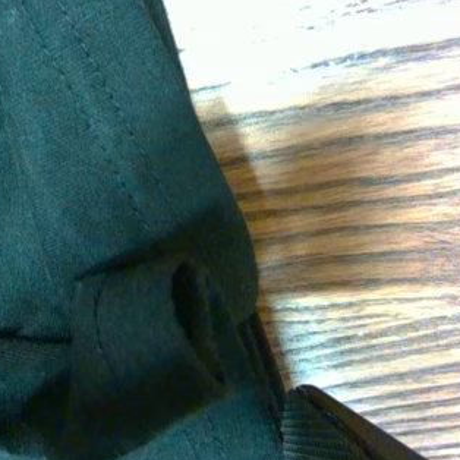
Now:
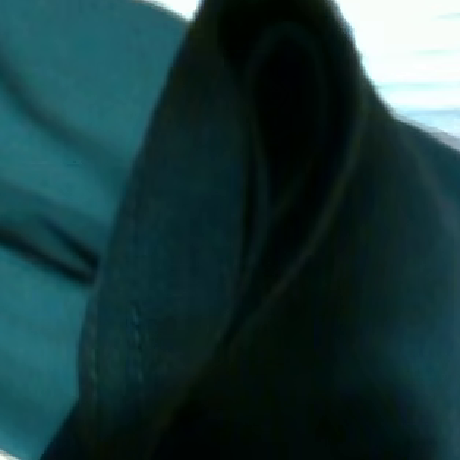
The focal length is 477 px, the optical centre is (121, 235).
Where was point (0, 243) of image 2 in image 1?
out of view
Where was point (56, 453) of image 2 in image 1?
on the gripper
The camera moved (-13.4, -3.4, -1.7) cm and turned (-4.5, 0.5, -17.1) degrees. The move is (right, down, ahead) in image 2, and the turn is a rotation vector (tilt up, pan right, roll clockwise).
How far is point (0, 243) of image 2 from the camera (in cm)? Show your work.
In image 1: out of view, so can't triangulate
Estimated depth ≈ 18.1 cm
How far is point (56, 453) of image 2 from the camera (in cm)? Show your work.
In image 1: it moves with the camera, so can't triangulate
Estimated depth ≈ 6.4 cm
